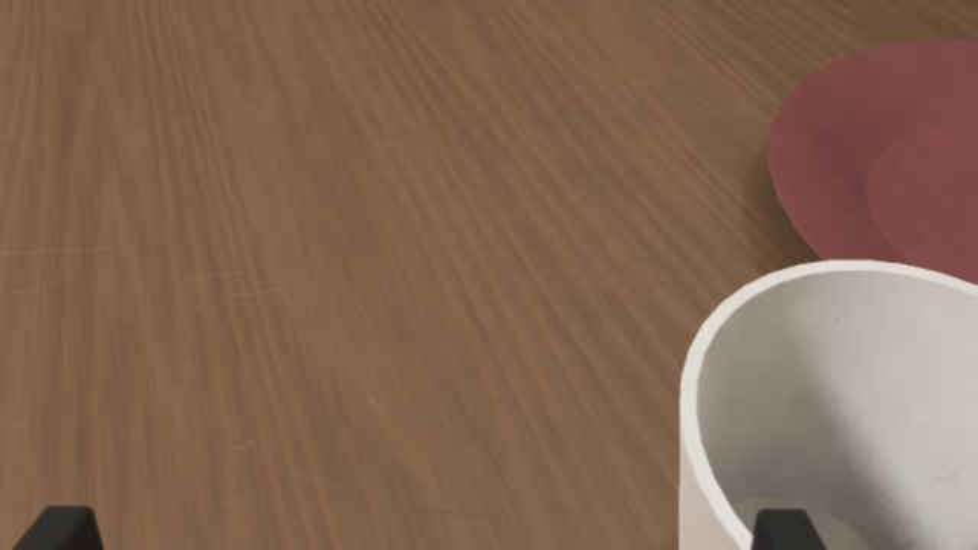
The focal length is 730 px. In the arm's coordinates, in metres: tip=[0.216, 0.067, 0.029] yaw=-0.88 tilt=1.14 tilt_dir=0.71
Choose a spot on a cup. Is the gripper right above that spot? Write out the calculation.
Cup: pixel (835, 410)
Going straight down, the gripper lands: below the picture
Offset right in the picture: about 0.095 m
Offset up in the picture: about 0.058 m
Picture right, in the arm's axes = (cos(yaw), sin(yaw)) = (cos(-0.88), sin(-0.88)) = (0.637, -0.771)
Picture up, in the arm's axes = (-sin(yaw), cos(yaw)) = (0.771, 0.637)
Move = offset right * picture right + offset up * picture up = 0.095 * (0.637, -0.771) + 0.058 * (0.771, 0.637) = (0.105, -0.036) m
Target = tip + move = (0.216, 0.067) + (0.105, -0.036) = (0.321, 0.031) m
Length of the move = sqrt(0.105^2 + (-0.036)^2) = 0.111 m
Lined up (within 0.02 m)? 0.111 >= 0.02, so no
